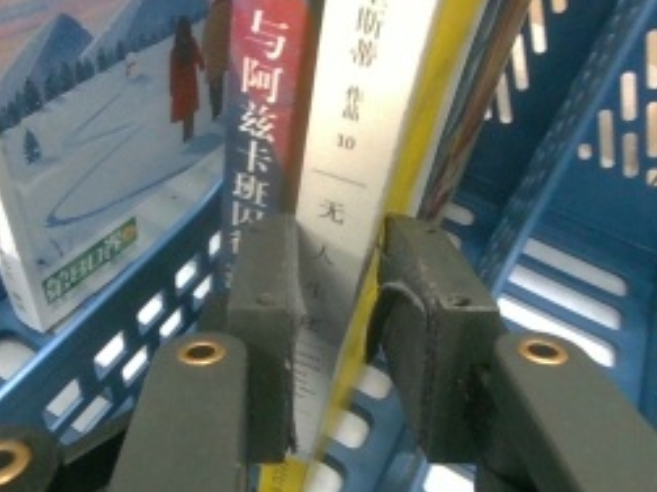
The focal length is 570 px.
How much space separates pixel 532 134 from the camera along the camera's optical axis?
283mm

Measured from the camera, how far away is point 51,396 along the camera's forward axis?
0.131 m

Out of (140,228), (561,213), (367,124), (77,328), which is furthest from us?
(561,213)

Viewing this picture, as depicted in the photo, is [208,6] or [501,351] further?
[208,6]

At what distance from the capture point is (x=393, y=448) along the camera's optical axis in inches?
8.35

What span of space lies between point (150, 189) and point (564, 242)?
21.1 centimetres

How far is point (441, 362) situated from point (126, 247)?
18.8 centimetres

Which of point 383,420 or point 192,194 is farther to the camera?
point 192,194

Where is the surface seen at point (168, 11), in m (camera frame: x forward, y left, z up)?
(0.192, 0.056, 0.082)

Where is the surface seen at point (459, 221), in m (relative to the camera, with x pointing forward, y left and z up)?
(0.309, -0.069, 0.014)

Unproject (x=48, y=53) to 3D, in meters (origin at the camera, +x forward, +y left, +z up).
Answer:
(0.156, 0.081, 0.056)

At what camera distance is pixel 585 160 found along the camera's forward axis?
28.1 centimetres

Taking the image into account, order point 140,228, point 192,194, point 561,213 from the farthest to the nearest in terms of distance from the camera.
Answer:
point 561,213 → point 192,194 → point 140,228

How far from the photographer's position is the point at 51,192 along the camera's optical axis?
0.182 meters

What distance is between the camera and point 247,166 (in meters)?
0.132

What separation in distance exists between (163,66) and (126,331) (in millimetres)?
103

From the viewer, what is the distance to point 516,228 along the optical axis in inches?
6.65

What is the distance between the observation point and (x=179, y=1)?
0.194 meters

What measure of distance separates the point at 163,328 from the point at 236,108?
0.087 meters

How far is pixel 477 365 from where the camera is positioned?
0.077 meters

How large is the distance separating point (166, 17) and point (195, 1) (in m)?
0.016

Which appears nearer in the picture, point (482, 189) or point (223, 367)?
point (223, 367)

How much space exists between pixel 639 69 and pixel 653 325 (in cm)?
11.6
